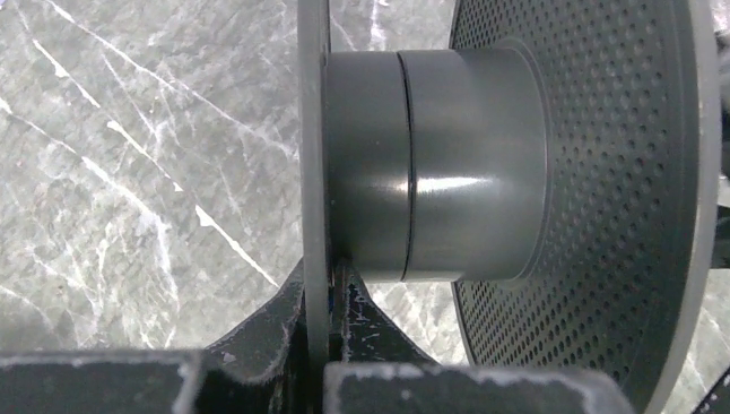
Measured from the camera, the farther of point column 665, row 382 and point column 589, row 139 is point column 589, row 139.
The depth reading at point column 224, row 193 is 430 millimetres.
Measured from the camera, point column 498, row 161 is 133 millimetres away.
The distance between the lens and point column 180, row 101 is 441 millimetres.
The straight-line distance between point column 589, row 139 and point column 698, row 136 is 34 millimetres.
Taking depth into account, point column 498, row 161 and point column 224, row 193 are 338 millimetres apart.
